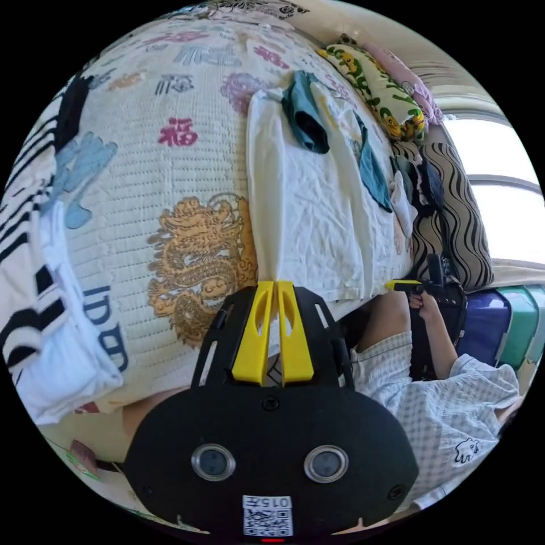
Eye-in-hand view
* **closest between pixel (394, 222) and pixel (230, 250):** Pixel (230, 250)
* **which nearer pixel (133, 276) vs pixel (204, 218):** Pixel (133, 276)
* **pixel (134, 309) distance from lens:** 0.142 metres
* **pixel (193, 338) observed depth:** 0.179 metres
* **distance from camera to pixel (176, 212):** 0.170 metres
